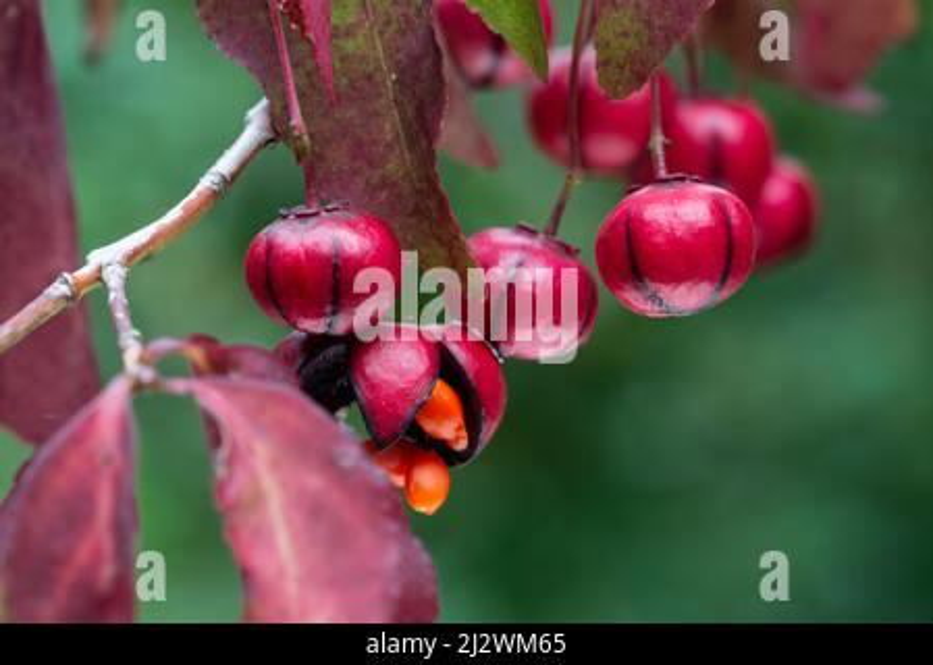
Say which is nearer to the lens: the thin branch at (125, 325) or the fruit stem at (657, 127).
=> thin branch
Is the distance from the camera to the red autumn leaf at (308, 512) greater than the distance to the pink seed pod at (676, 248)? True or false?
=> false
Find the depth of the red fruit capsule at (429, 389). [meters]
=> 0.192
